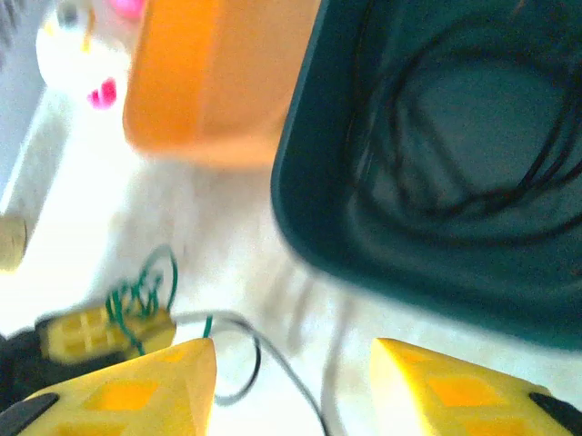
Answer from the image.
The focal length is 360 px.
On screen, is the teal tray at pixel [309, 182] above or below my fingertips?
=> above
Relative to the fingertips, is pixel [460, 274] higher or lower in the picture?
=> higher
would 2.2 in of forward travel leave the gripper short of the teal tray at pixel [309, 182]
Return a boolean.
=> true
